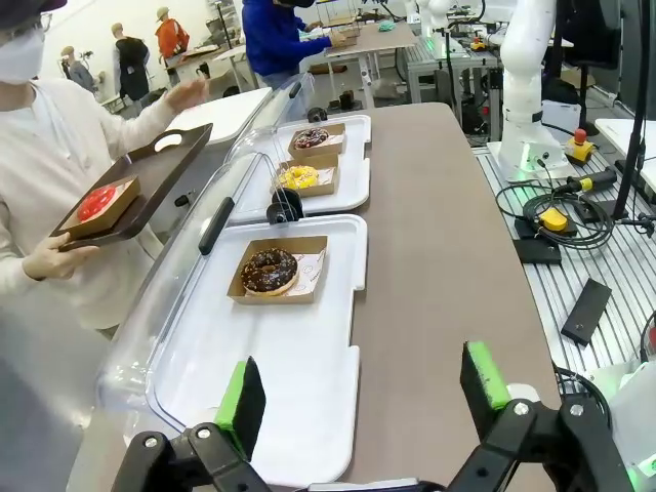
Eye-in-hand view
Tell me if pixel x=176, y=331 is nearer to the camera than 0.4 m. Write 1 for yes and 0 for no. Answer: 0
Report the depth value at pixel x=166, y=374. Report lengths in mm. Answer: Pixel x=166, y=374 sits about 495 mm away.
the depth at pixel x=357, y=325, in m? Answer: 0.51 m.
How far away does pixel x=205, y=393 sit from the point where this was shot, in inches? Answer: It's about 18 in away.
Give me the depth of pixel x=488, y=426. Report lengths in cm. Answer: I'd say 11 cm.
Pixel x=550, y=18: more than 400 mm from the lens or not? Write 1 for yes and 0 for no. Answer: 1
